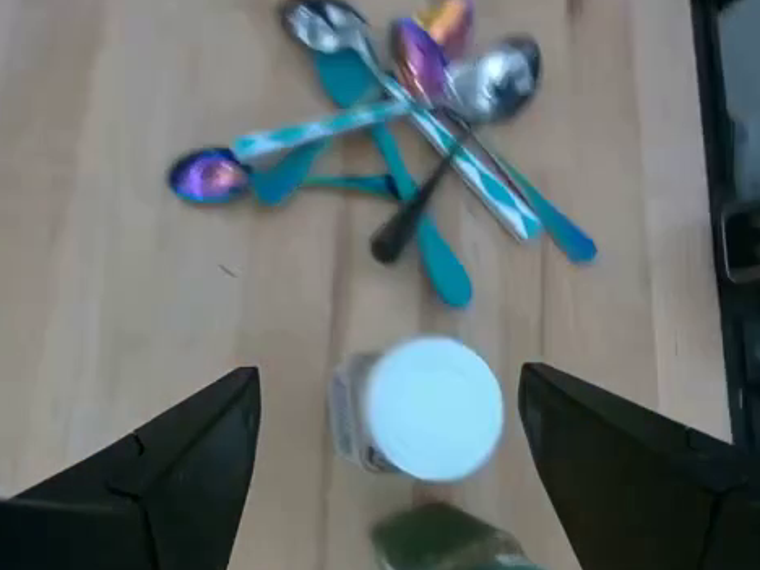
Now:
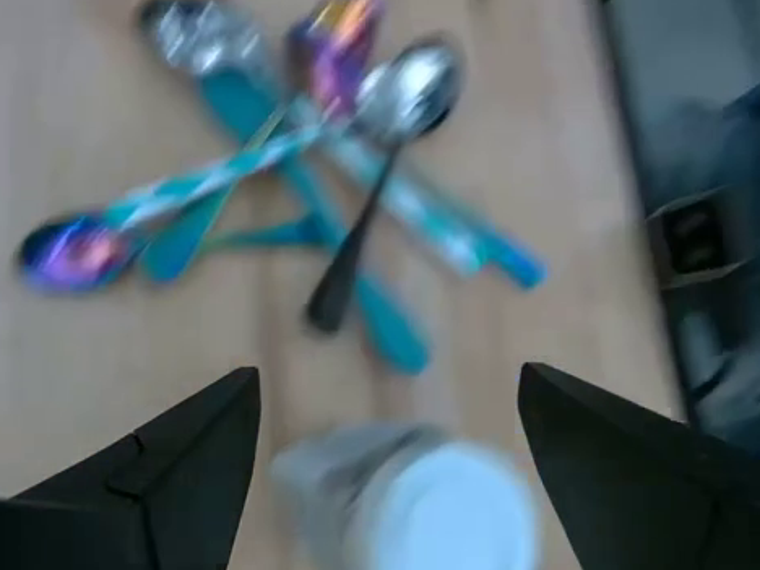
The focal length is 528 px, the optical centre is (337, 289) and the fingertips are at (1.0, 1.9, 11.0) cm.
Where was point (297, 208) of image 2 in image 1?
[384, 164]
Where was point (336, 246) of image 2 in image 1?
[408, 198]
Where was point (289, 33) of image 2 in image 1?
[394, 25]
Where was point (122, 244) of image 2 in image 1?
[240, 174]
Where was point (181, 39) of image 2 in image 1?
[309, 25]
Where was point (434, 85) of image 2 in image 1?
[511, 78]
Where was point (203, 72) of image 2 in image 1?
[322, 51]
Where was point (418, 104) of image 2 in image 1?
[496, 93]
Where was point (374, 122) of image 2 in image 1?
[456, 103]
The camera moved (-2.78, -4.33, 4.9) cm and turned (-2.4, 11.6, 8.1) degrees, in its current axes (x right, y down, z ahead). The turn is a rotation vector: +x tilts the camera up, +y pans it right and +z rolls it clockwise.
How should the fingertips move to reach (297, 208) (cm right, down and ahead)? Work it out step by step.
Match in image 1: (384, 164)
Lens distortion: small
Without the rotation = (384, 164) rotated by (2.4, -11.6, -8.1) degrees = (257, 142)
Parallax in y = 142 − 208 = -66 px
Pixels from centre = 142 − 289 = -147 px
Depth = (focal length × move down − pixels from centre × move ahead) ÷ parallax = (528 × (-4.33) − (-147) × 4.9) ÷ (-66) = (-2286.24 − (-720.3)) ÷ (-66) = -1565.94 ÷ (-66) = 23.7 cm
Right of the camera = (x − centre x) × depth ÷ focal length = (297 − 337) × 23.7 ÷ 528 = -1.8 cm
Down from the camera = (y − centre y) × depth ÷ focal length = (208 − 289) × 23.7 ÷ 528 = -3.6 cm
From the fingertips = (right, down, depth) − fingertips = (-1.8, -3.6, 23.7) − (1.0, 1.9, 11.0) = (-2.8, -5.5, 12.7) cm
Would closing now pinch that exact spot? no
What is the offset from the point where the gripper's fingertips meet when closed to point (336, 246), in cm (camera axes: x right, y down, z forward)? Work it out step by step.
Match in image 1: (408, 198)
Lens distortion: small
Without the rotation = (408, 198) rotated by (2.4, -11.6, -8.1) degrees = (286, 174)
Parallax in y = 174 − 246 = -72 px
Pixels from centre = 174 − 289 = -115 px
Depth = (focal length × move down − pixels from centre × move ahead) ÷ parallax = (528 × (-4.33) − (-115) × 4.9) ÷ (-72) = (-2286.24 − (-563.5)) ÷ (-72) = -1722.74 ÷ (-72) = 23.9 cm
Right of the camera = (x − centre x) × depth ÷ focal length = (336 − 337) × 23.9 ÷ 528 = 0.0 cm
Down from the camera = (y − centre y) × depth ÷ focal length = (246 − 289) × 23.9 ÷ 528 = -1.9 cm
From the fingertips = (right, down, depth) − fingertips = (0.0, -1.9, 23.9) − (1.0, 1.9, 11.0) = (-1.0, -3.8, 12.9) cm
Would closing now pinch that exact spot? no
